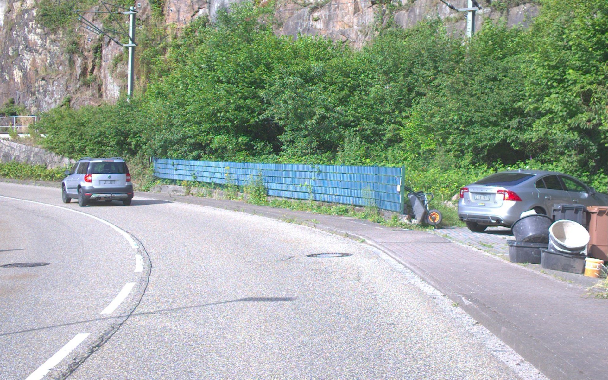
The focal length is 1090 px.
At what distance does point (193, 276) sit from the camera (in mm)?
15282

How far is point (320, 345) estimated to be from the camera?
9.41 metres

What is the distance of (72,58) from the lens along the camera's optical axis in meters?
68.6

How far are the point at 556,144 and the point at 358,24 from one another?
23.4 meters

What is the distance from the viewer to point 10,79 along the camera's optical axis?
7167 cm

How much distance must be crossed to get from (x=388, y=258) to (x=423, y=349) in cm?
859

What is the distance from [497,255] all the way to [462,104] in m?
16.1

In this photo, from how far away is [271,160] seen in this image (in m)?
41.4

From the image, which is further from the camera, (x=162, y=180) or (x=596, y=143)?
(x=162, y=180)

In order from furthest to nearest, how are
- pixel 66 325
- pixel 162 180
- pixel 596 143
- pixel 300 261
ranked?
pixel 162 180 → pixel 596 143 → pixel 300 261 → pixel 66 325

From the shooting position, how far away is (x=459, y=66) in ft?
118

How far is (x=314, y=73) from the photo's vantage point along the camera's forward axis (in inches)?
1546

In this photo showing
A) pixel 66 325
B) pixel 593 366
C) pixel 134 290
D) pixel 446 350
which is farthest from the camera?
pixel 134 290

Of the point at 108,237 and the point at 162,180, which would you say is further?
the point at 162,180

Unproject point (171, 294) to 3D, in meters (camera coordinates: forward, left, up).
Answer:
(13.19, 1.58, -1.31)

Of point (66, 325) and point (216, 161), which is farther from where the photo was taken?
point (216, 161)

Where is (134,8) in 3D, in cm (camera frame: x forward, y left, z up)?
(6604, 1022, 1075)

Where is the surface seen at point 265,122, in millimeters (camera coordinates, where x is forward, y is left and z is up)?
(42213, 1413, 2477)

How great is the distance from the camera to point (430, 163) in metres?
33.9

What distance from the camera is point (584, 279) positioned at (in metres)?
15.4

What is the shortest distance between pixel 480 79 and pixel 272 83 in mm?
8818

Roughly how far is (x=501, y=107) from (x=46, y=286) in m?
20.8

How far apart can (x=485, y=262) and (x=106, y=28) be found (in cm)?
5392
